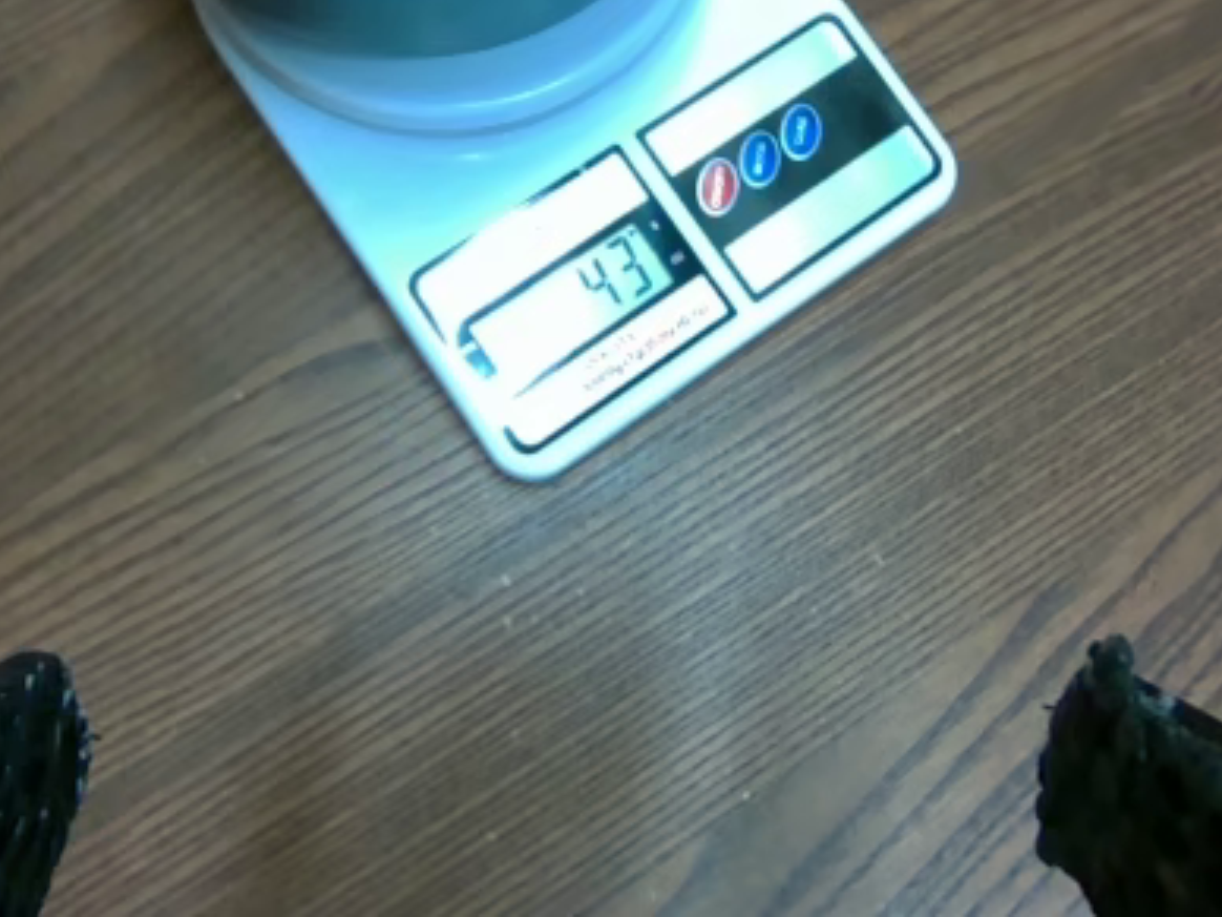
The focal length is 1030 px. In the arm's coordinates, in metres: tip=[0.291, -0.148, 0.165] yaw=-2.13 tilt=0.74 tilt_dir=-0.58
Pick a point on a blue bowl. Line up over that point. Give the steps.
Blue bowl: at (448, 7)
Where the gripper would land: (565, 673)
Error right in the picture ≈ -0.027 m
Error up in the picture ≈ 0.133 m
Picture right, in the arm's axes = (cos(yaw), sin(yaw)) = (cos(-2.13), sin(-2.13)) = (-0.531, -0.848)
Picture up, in the arm's axes = (-sin(yaw), cos(yaw)) = (0.848, -0.531)
Move = error right · picture right + error up · picture up = -0.027 · (-0.531, -0.848) + 0.133 · (0.848, -0.531) = (0.127, -0.048) m
New position = tip + move = (0.291, -0.148) + (0.127, -0.048) = (0.418, -0.196) m
Distance to move = √(0.127² + (-0.048)²) = 0.136 m
Lined up to begin with (within 0.02 m)? 0.136 ≥ 0.02, so no
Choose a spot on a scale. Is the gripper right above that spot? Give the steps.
Scale: at (603, 187)
Where the gripper would land: (565, 673)
Error right in the picture ≈ 0.008 m
Error up in the picture ≈ 0.123 m
Picture right, in the arm's axes = (cos(yaw), sin(yaw)) = (cos(-2.13), sin(-2.13)) = (-0.531, -0.848)
Picture up, in the arm's axes = (-sin(yaw), cos(yaw)) = (0.848, -0.531)
Move = error right · picture right + error up · picture up = 0.008 · (-0.531, -0.848) + 0.123 · (0.848, -0.531) = (0.100, -0.072) m
New position = tip + move = (0.291, -0.148) + (0.100, -0.072) = (0.391, -0.220) m
Distance to move = √(0.100² + (-0.072)²) = 0.123 m
Lined up (within 0.02 m)? 0.123 ≥ 0.02, so no
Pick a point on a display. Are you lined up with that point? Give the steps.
Display: at (596, 288)
Where the gripper would land: (565, 673)
Error right in the picture ≈ 0.007 m
Error up in the picture ≈ 0.096 m
Picture right, in the arm's axes = (cos(yaw), sin(yaw)) = (cos(-2.13), sin(-2.13)) = (-0.531, -0.848)
Picture up, in the arm's axes = (-sin(yaw), cos(yaw)) = (0.848, -0.531)
Move = error right · picture right + error up · picture up = 0.007 · (-0.531, -0.848) + 0.096 · (0.848, -0.531) = (0.078, -0.057) m
New position = tip + move = (0.291, -0.148) + (0.078, -0.057) = (0.369, -0.205) m
Distance to move = √(0.078² + (-0.057)²) = 0.097 m
Lined up (within 0.02 m)? 0.097 ≥ 0.02, so no
